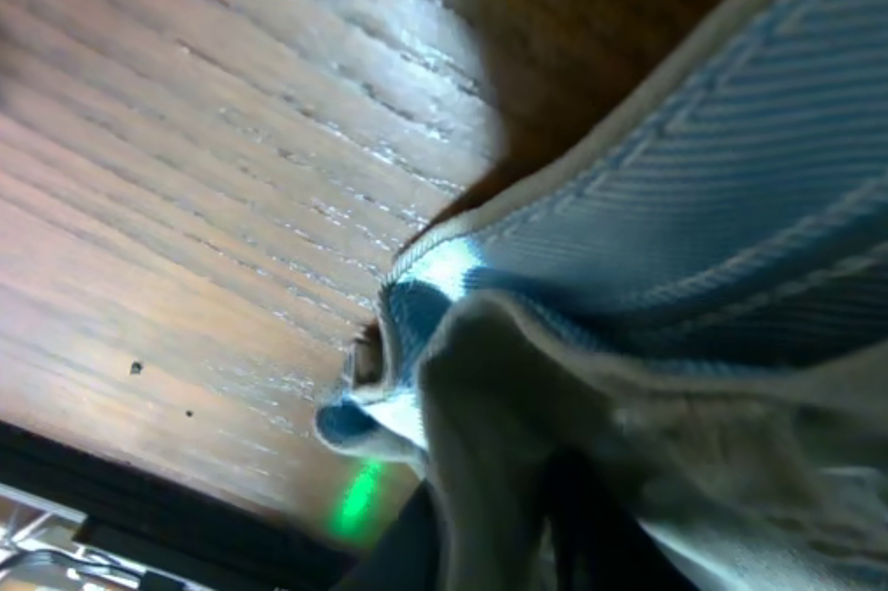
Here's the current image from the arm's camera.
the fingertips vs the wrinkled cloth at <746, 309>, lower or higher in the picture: lower
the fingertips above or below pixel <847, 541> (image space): above
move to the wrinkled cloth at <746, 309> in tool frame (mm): 24 to the right, 45 up, 22 back
